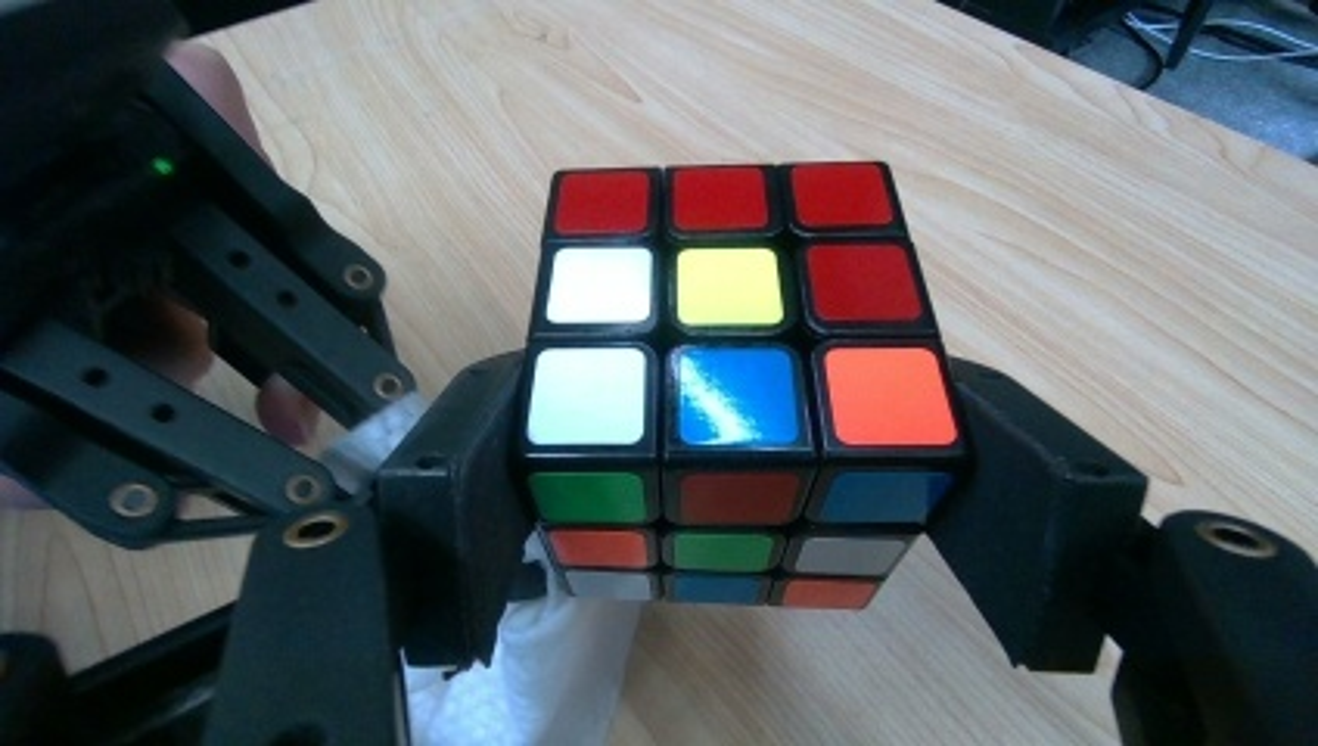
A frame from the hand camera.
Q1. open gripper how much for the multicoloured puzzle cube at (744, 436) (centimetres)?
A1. 4.7

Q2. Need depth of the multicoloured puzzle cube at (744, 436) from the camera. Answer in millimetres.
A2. 72

